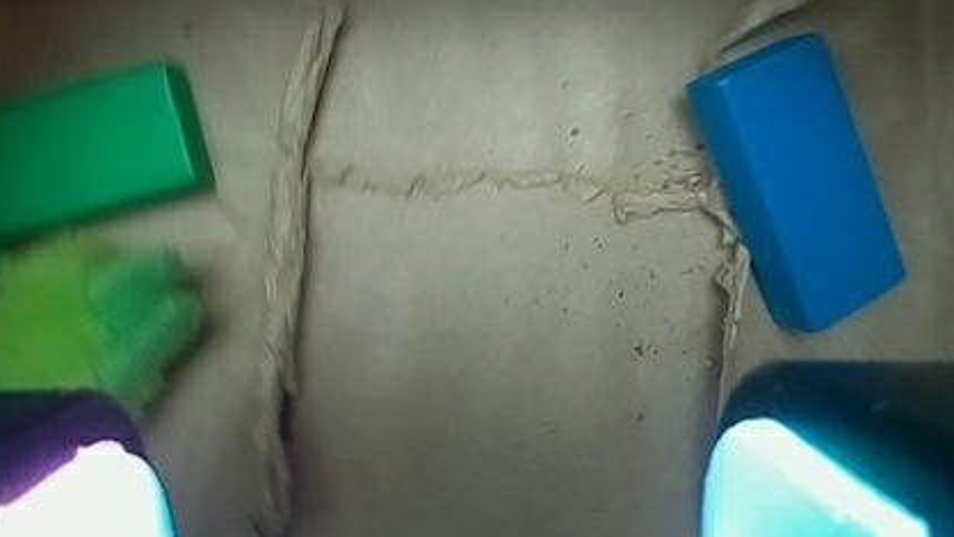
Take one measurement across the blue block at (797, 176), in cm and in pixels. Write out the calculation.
Actual size ≈ 6.2 cm
Edge pixels: (751, 54), (850, 317)
Size in the image = √((850 - 751)² + (317 - 54)²) = 281 px
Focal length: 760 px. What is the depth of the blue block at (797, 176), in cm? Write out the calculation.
Distance = focal length × actual size / size in the image = 760 × 6.2 / 281 = 16.8 cm
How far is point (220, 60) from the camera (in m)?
0.186
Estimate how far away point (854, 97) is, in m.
0.178
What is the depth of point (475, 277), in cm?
18.5
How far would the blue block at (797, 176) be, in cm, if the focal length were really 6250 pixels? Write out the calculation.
Distance = focal length × actual size / size in the image = 6250 × 6.2 / 281 = 137.9 cm
